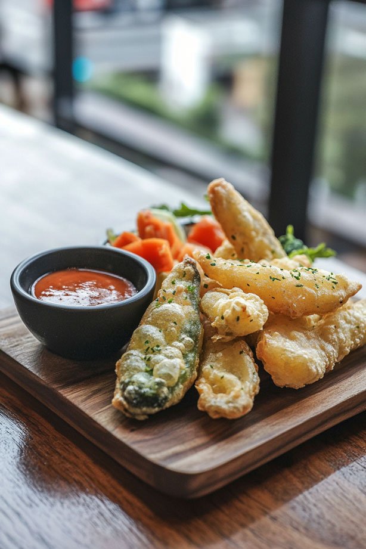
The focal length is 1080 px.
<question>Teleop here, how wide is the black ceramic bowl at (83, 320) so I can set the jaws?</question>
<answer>8.2 centimetres.</answer>
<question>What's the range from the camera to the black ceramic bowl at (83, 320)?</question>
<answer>63.3 centimetres.</answer>
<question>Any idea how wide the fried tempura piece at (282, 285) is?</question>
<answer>2.6 centimetres.</answer>
